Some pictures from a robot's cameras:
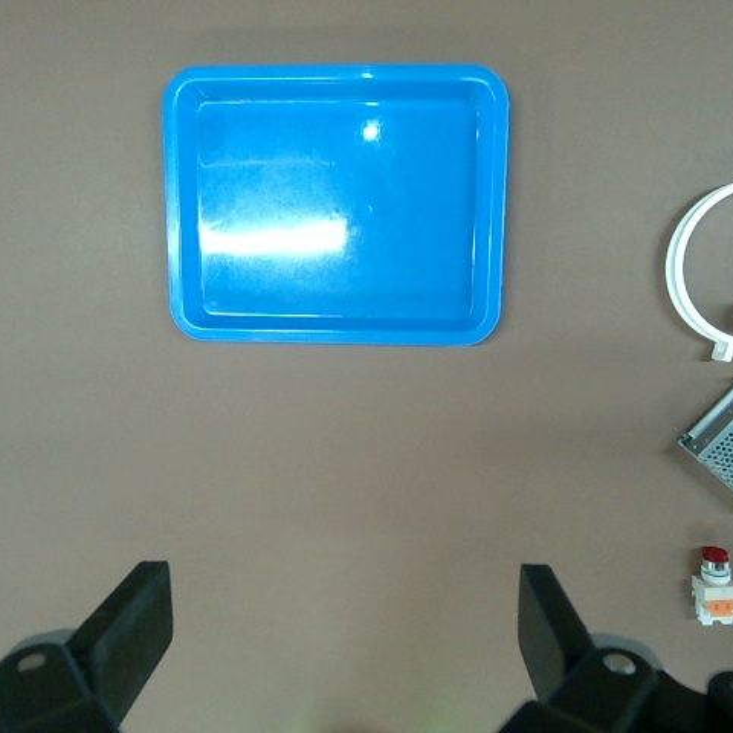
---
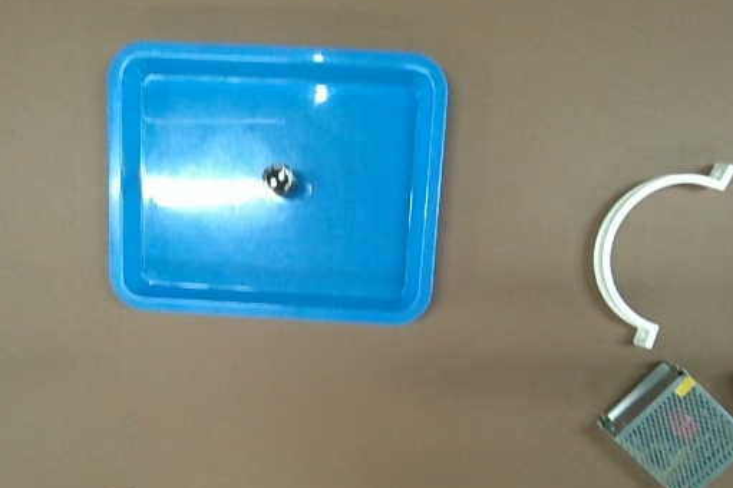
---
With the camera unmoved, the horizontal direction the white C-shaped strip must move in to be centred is left.
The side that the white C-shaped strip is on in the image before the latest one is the right.
